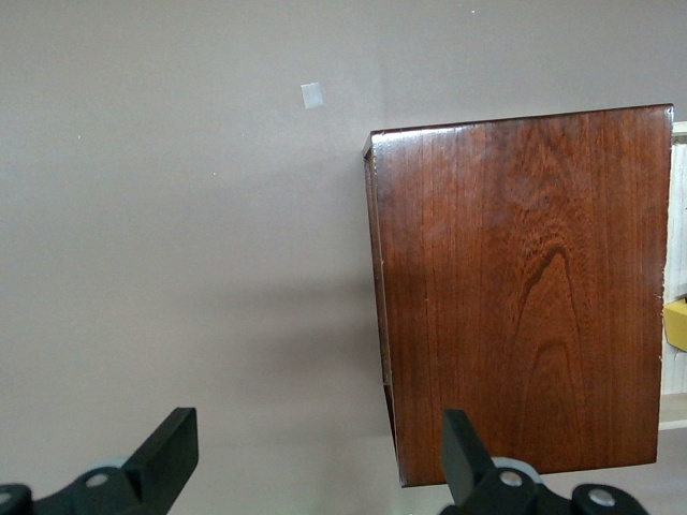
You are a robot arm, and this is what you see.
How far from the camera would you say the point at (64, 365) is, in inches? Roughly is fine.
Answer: About 24 in.
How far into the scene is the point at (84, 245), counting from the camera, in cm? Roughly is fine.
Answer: About 57 cm.
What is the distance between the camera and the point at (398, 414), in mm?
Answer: About 393 mm.
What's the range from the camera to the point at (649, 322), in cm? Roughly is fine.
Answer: About 38 cm.
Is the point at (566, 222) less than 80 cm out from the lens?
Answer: Yes.
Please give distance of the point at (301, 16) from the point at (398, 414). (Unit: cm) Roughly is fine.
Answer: About 49 cm.
